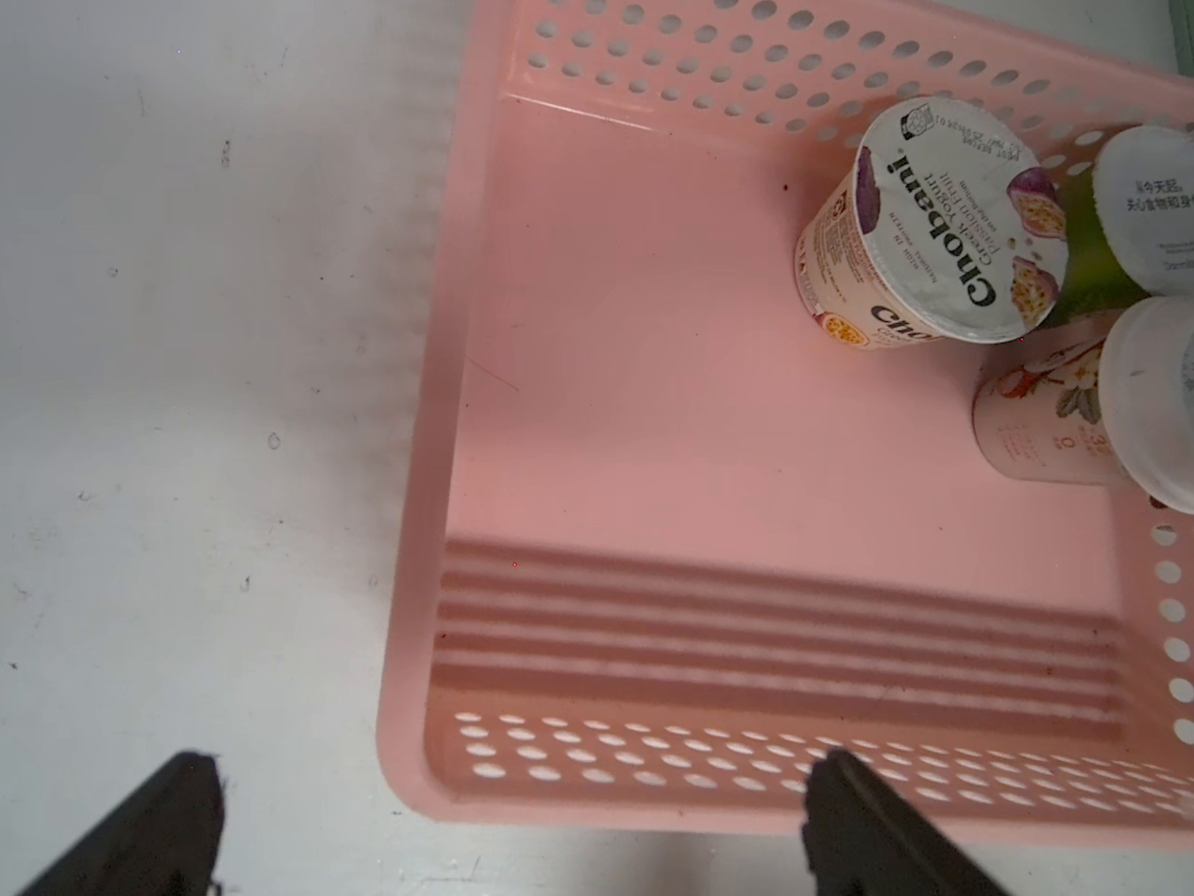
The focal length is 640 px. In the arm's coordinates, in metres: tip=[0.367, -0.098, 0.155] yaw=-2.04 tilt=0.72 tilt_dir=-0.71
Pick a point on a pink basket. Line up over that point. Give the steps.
Pink basket: at (730, 567)
Going straight down, the gripper lands at: (435, 656)
Gap right in the picture ≈ 0.117 m
Gap up in the picture ≈ 0.029 m
Picture right, in the arm's axes = (cos(yaw), sin(yaw)) = (cos(-2.04), sin(-2.04)) = (-0.452, -0.892)
Picture up, in the arm's axes = (-sin(yaw), cos(yaw)) = (0.892, -0.452)
Move = gap right × picture right + gap up × picture up = 0.117 × (-0.452, -0.892) + 0.029 × (0.892, -0.452) = (-0.027, -0.117) m
Goal = tip + move = (0.367, -0.098) + (-0.027, -0.117) = (0.340, -0.215) m
Distance to move = √((-0.027)² + (-0.117)²) = 0.120 m
Lined up already (within 0.02 m)? 0.120 ≥ 0.02, so no
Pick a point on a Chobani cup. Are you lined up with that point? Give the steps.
Chobani cup: at (932, 249)
Going straight down, the gripper lands at: (435, 656)
Gap right in the picture ≈ 0.174 m
Gap up in the picture ≈ 0.136 m
Picture right, in the arm's axes = (cos(yaw), sin(yaw)) = (cos(-2.04), sin(-2.04)) = (-0.452, -0.892)
Picture up, in the arm's axes = (-sin(yaw), cos(yaw)) = (0.892, -0.452)
Move = gap right × picture right + gap up × picture up = 0.174 × (-0.452, -0.892) + 0.136 × (0.892, -0.452) = (0.043, -0.217) m
Goal = tip + move = (0.367, -0.098) + (0.043, -0.217) = (0.410, -0.315) m
Distance to move = √(0.043² + (-0.217)²) = 0.221 m
Lined up (within 0.02 m)? 0.221 ≥ 0.02, so no
